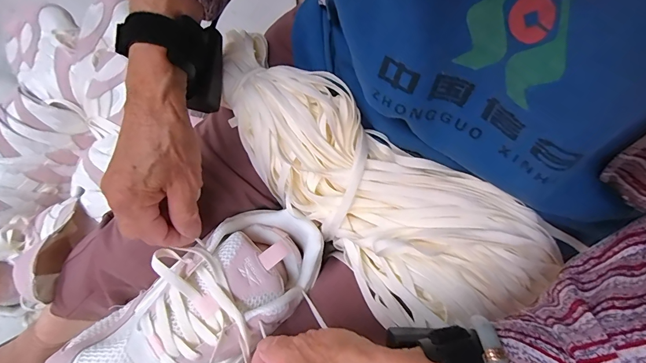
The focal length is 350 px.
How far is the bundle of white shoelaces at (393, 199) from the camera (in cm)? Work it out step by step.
Edges: (224, 48), (558, 274)
Actual size ≈ 36.3 cm
Size in the image = sqrt((558 - 224)^2 + (274 - 48)^2) = 403 px
Distance from the camera = focal length * actual size / size in the image = 350 * 36.3 / 403 = 31.5 cm
